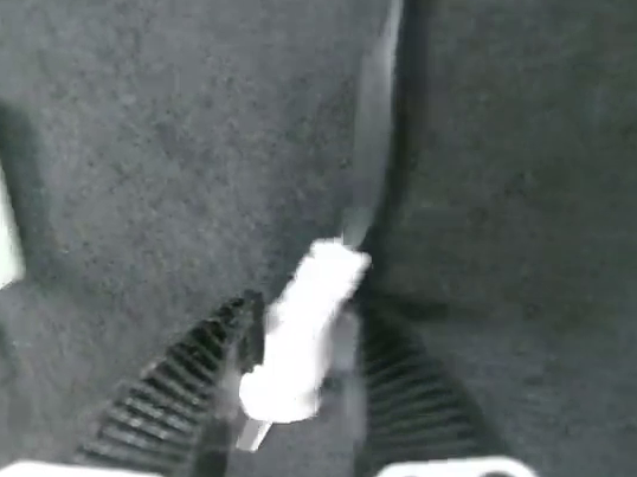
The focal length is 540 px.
- Tell me the distance from the viewpoint to the surface at [451, 88]. [metres] Leave out the unit.
= 0.100
- Tell me the distance from the viewpoint to the surface at [581, 276]. [metres] Leave out the unit.
= 0.104
- Tell me the distance from the viewpoint to the surface at [127, 208]. [metres] Leave out the unit.
= 0.127
- Tell me the distance from the viewpoint to the surface at [47, 400]. [metres] Leave out the unit.
= 0.154
- Tell me the distance from the viewpoint to the surface at [487, 452]. [metres] Leave out the unit.
= 0.085
